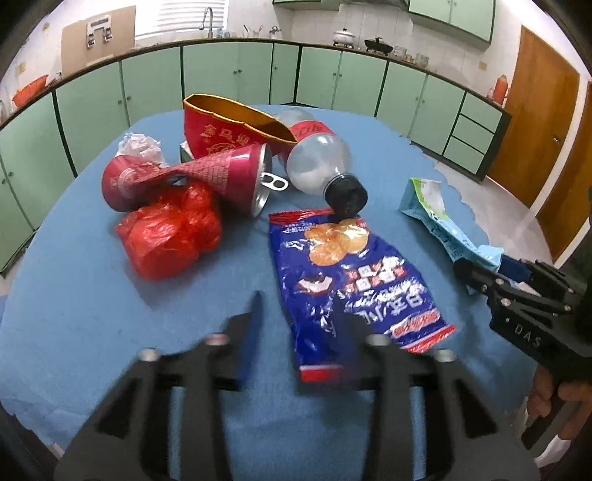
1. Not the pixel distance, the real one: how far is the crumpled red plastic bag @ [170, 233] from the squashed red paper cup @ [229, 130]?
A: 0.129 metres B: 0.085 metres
B: 0.085 metres
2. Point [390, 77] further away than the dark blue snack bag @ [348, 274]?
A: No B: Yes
B: Yes
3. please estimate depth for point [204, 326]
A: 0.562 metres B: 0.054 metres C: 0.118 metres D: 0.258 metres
C: 0.118 metres
